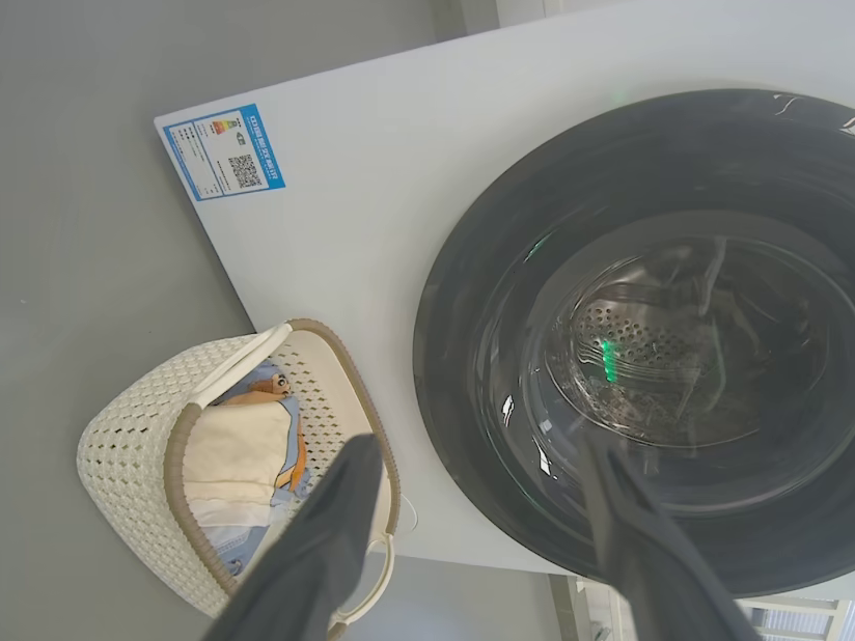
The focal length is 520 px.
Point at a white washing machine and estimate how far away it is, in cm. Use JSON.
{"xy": [731, 229], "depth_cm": 36.8}
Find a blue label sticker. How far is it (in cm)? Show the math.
Pixel: (219, 141)
Edges: (213, 115), (234, 194)
Span in pixels = √((234 - 213)² + (194 - 115)²) = 82 px
True span ≈ 6.3 cm
Depth = focal length · true span / span in pixels = 520 · 6.3 / 82 = 40.0 cm
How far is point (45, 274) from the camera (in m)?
0.363
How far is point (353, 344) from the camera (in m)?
0.504
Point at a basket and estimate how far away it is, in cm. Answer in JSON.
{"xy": [136, 435], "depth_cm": 35.2}
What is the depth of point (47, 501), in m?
0.361
